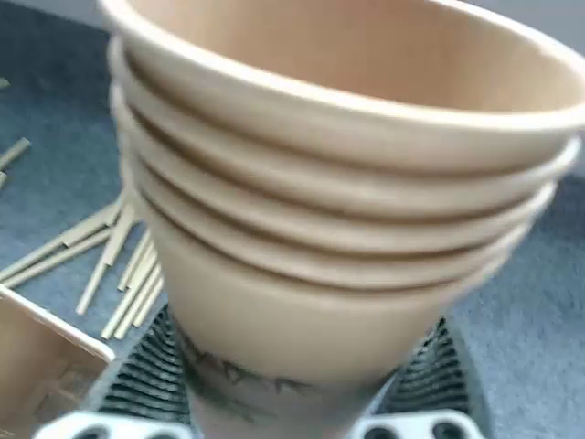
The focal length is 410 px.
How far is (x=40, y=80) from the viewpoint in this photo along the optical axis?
0.461 metres

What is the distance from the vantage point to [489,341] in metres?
0.410

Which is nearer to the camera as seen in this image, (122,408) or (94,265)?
(122,408)

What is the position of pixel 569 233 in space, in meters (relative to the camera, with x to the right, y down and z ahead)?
(0.331, 0.015, 0.491)

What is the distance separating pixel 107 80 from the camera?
0.476 m

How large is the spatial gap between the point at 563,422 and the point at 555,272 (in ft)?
0.516

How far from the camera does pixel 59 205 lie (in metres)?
0.399

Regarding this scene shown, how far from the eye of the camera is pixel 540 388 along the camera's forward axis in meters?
0.396

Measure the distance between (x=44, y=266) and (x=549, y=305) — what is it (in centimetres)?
49.9

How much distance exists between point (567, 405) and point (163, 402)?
0.445m

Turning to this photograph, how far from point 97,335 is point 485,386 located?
0.350 metres

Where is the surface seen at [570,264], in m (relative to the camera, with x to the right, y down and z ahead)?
(0.319, 0.050, 0.470)

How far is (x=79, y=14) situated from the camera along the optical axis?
0.471 metres

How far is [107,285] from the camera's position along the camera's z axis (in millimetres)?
369

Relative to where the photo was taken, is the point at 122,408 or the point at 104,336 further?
the point at 104,336

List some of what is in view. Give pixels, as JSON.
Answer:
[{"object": "stacked paper cups", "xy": [347, 230]}]

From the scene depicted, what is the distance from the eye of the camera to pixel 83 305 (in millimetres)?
354

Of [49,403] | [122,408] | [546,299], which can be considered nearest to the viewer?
[122,408]
